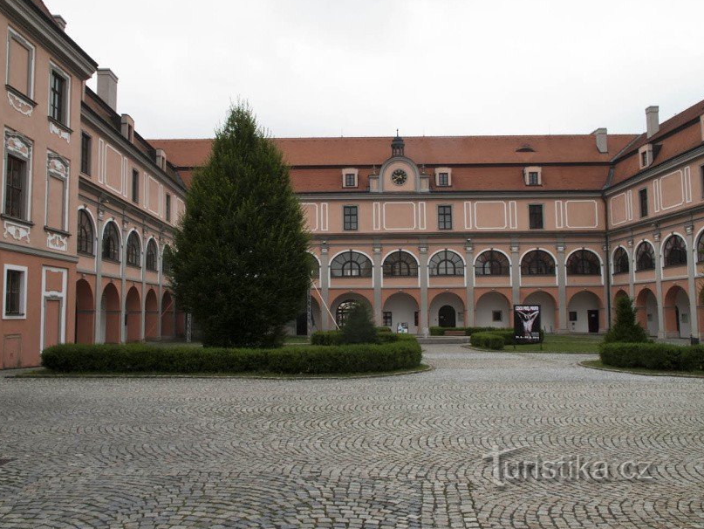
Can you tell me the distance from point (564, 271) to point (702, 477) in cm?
4280

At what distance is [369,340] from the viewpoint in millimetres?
20566

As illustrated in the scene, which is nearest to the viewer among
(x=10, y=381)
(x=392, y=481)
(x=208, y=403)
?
(x=392, y=481)

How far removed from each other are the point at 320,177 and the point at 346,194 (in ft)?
9.01

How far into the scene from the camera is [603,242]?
4751 cm

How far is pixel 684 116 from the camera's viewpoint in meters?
41.9

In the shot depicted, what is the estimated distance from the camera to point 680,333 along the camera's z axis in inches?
1577

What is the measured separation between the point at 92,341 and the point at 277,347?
12.6 m

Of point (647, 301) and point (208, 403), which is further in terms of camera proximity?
point (647, 301)

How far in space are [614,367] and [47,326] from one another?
59.8ft

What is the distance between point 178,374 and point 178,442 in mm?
8716

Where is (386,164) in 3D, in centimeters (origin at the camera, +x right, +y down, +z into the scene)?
(257, -755, 4770)

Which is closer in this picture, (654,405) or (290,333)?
(654,405)

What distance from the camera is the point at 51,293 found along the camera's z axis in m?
20.9

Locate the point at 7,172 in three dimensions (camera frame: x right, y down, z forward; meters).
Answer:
(-10.31, -2.75, 18.77)

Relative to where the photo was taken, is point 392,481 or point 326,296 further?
point 326,296

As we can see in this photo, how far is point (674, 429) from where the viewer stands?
9218 mm

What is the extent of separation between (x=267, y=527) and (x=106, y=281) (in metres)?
27.6

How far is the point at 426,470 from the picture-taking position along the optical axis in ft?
22.3

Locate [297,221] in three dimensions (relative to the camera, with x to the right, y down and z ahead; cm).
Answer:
(-189, -149, 2169)

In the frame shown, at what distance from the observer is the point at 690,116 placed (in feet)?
133

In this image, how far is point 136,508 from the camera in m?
5.38

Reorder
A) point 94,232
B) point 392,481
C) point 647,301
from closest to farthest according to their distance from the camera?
point 392,481 < point 94,232 < point 647,301
